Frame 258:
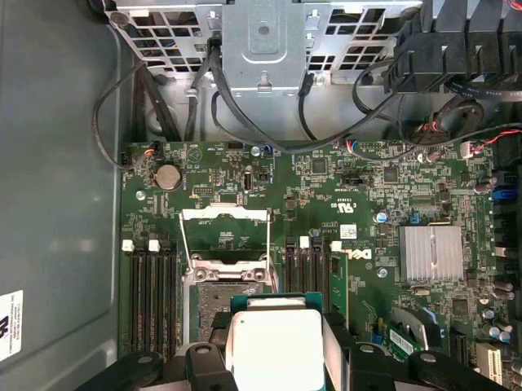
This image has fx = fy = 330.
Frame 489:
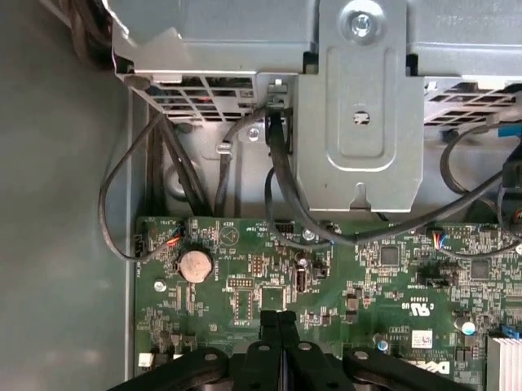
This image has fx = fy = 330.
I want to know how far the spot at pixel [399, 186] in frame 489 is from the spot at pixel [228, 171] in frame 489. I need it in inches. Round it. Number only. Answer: 5
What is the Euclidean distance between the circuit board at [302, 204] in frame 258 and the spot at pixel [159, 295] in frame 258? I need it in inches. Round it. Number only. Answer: 5
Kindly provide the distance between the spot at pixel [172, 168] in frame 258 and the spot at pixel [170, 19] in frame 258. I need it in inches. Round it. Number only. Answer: 4
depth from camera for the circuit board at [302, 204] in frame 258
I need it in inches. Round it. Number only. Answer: 10
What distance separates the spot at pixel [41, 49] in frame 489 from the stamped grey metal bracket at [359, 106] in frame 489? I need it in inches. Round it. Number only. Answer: 5
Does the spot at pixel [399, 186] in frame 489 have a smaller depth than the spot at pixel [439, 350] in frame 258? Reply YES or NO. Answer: YES
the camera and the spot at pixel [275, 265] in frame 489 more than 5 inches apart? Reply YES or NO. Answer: YES
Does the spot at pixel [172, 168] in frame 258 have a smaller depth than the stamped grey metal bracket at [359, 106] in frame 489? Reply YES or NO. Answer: NO
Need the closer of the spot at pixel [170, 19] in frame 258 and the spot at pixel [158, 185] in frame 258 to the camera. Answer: spot at pixel [170, 19] in frame 258
